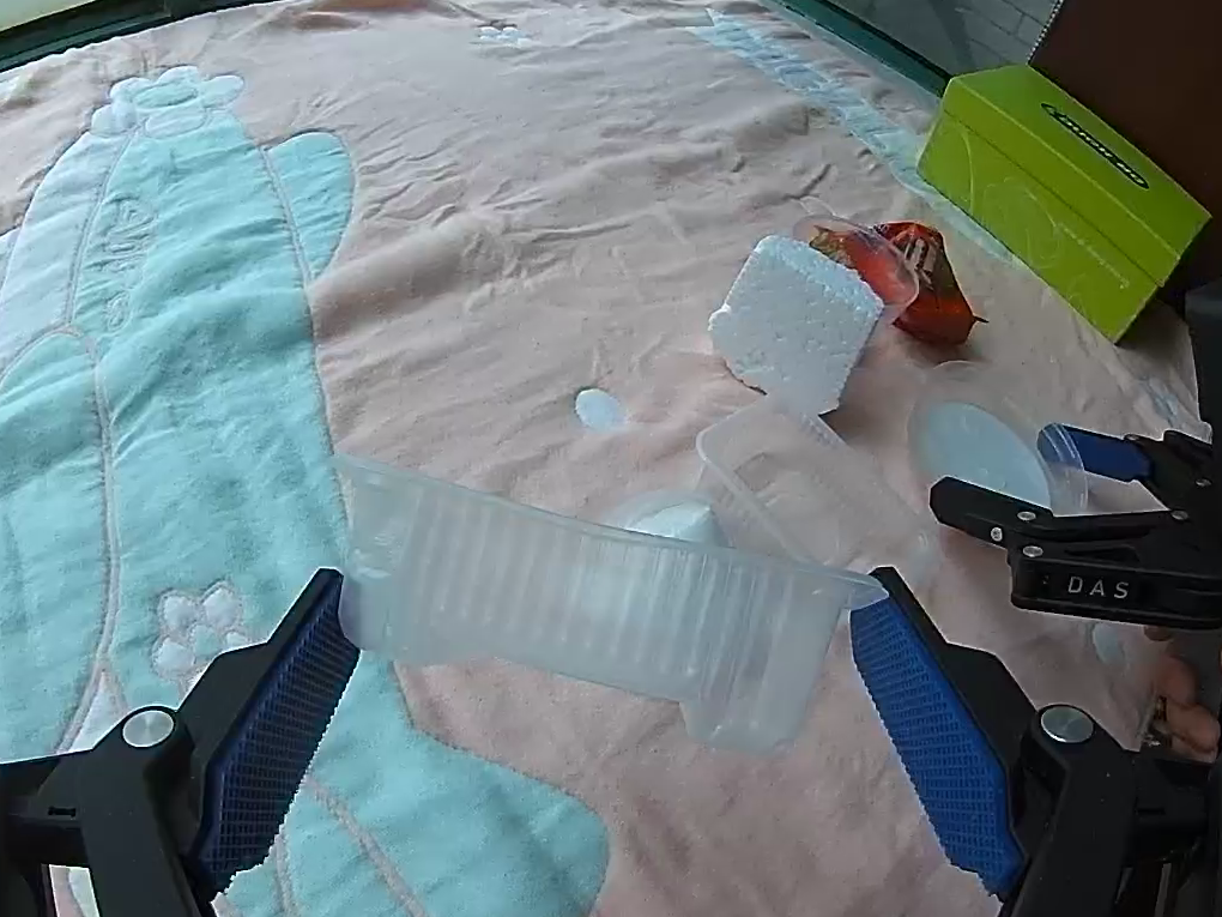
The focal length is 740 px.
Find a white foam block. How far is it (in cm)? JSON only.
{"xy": [798, 318], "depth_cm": 28.4}
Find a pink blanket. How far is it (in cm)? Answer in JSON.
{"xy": [573, 155], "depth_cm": 41.2}
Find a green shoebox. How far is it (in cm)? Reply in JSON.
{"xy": [1018, 155], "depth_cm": 43.9}
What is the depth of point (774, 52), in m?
0.633
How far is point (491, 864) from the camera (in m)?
0.169
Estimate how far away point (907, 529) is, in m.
0.280
